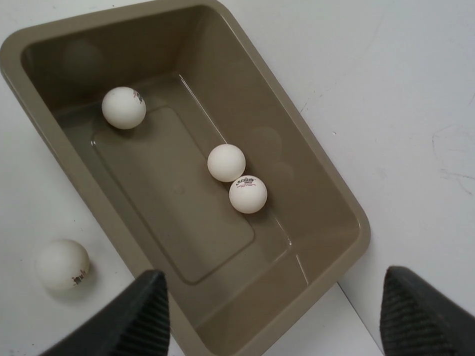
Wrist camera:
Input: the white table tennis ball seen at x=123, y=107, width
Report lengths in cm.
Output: 4.0 cm
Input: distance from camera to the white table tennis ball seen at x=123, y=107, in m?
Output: 0.426 m
